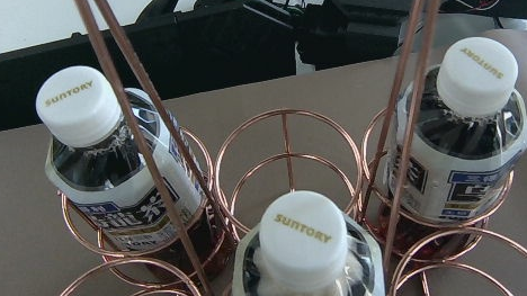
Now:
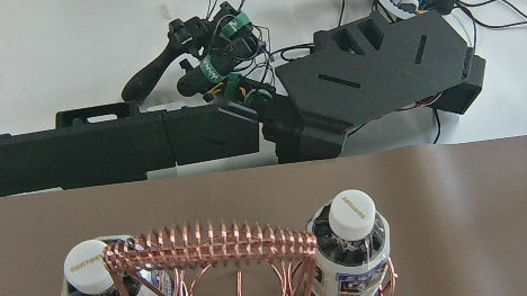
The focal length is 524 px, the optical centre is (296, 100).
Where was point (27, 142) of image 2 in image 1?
[18, 59]
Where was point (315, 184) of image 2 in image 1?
[370, 86]
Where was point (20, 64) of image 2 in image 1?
[19, 17]
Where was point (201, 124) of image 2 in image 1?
[224, 29]
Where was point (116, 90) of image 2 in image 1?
hidden
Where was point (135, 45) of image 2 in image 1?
out of view
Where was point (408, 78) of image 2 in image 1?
out of view
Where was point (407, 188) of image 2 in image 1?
hidden
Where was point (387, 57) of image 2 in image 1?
out of view
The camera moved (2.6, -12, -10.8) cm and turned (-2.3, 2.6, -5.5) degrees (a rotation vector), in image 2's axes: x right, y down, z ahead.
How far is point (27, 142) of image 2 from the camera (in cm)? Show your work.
In image 1: (18, 59)
Lens distortion: small
Without the rotation = (18, 59) rotated by (2.3, -2.6, 5.5) degrees = (-8, 8)
Disparity in y = 8 − 142 = -134 px
Pixels from centre = 8 − 100 = -92 px
Depth = (focal length × move down − pixels from centre × move ahead) / disparity = (524 × (-12) − (-92) × (-10.8)) / (-134) = (-6288 − 993.6) / (-134) = -7281.6 / (-134) = 54.3 cm
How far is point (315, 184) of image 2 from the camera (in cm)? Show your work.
In image 1: (370, 86)
Lens distortion: small
Without the rotation = (370, 86) rotated by (2.3, -2.6, 5.5) degrees = (348, 71)
Disparity in y = 71 − 184 = -113 px
Pixels from centre = 71 − 100 = -29 px
Depth = (focal length × move down − pixels from centre × move ahead) / disparity = (524 × (-12) − (-29) × (-10.8)) / (-113) = (-6288 − 313.2) / (-113) = -6601.2 / (-113) = 58.4 cm
